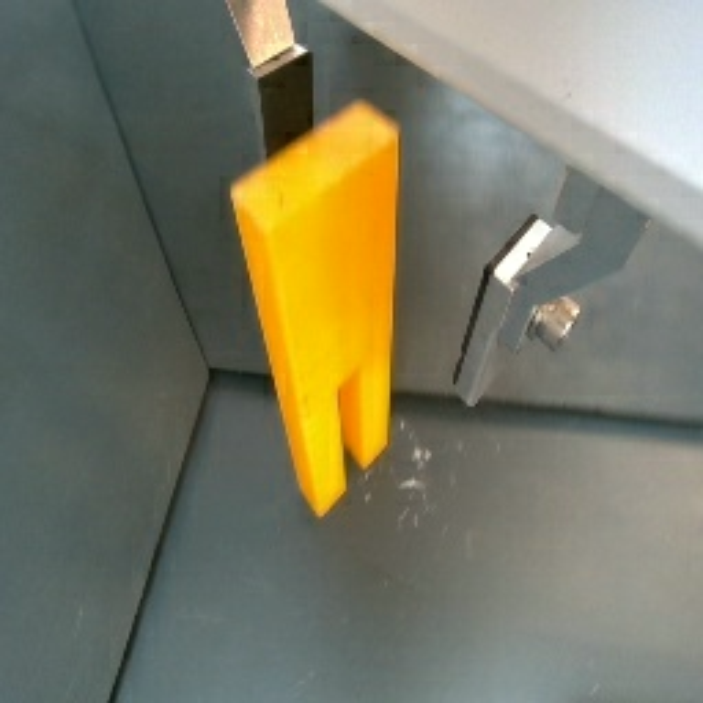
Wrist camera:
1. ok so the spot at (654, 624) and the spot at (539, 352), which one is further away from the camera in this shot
The spot at (539, 352).
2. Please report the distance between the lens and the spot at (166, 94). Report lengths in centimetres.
26.5 centimetres.
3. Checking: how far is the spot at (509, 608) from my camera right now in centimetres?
20.8 centimetres.
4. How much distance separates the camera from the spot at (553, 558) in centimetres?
21.7 centimetres.
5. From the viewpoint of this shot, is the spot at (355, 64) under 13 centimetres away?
No.
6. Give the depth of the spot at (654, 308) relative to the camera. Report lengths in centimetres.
23.6 centimetres.
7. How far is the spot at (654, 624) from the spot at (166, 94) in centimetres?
34.2 centimetres.
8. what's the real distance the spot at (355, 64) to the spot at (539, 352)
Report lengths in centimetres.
16.3 centimetres.
